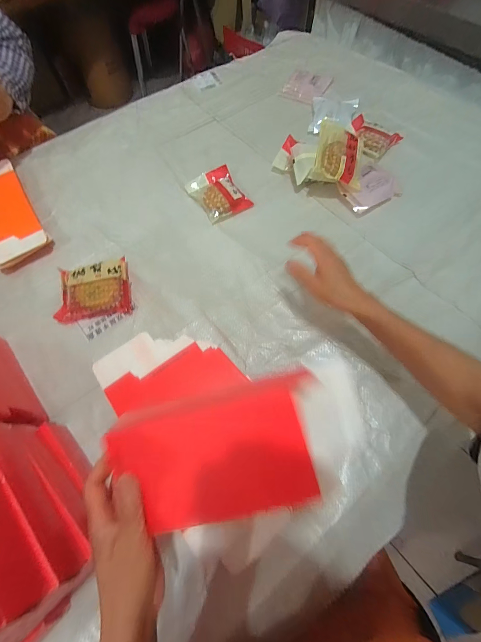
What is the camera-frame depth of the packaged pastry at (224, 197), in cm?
59.3
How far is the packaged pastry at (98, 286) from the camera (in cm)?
49.3
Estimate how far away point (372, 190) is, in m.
0.565
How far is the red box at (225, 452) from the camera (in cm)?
24.9
